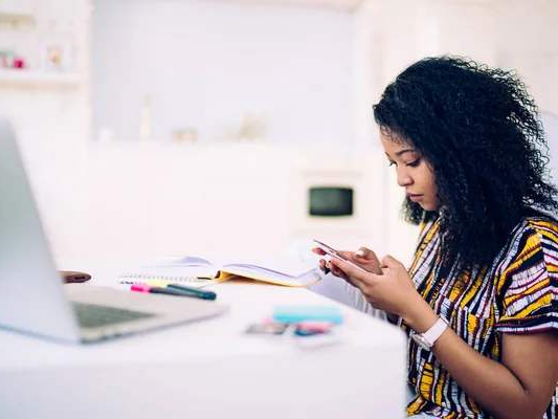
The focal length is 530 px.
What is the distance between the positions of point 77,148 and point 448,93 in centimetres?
292

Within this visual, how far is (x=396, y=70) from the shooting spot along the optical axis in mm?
3699

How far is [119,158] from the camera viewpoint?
333 cm

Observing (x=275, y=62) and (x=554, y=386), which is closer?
(x=554, y=386)

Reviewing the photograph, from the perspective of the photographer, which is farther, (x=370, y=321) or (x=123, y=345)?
(x=370, y=321)

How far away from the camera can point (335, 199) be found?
364 centimetres

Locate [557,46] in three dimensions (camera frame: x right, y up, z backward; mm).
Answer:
(1913, 1119, -3695)

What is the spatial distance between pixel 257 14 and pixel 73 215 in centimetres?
207

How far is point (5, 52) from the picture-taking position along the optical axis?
3.32 meters

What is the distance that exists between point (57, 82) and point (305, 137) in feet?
6.14

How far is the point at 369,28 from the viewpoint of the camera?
158 inches

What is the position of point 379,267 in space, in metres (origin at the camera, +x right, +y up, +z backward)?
(0.20, -0.12, -1.07)

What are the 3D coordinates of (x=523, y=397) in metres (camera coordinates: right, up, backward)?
(0.34, -0.26, -0.75)

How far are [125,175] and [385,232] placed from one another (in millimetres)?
1782

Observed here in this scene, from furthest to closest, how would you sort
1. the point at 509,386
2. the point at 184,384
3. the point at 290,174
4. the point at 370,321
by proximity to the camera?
the point at 290,174, the point at 509,386, the point at 370,321, the point at 184,384

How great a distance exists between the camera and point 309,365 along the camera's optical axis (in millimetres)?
488

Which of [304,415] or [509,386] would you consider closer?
[304,415]

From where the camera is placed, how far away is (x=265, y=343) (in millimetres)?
506

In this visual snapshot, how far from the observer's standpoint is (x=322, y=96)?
4.29m

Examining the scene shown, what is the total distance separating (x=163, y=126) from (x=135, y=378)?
3.65 metres

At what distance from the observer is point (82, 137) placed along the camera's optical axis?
11.1ft

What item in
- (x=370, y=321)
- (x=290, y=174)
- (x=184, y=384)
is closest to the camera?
(x=184, y=384)

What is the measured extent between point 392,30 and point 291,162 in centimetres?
118
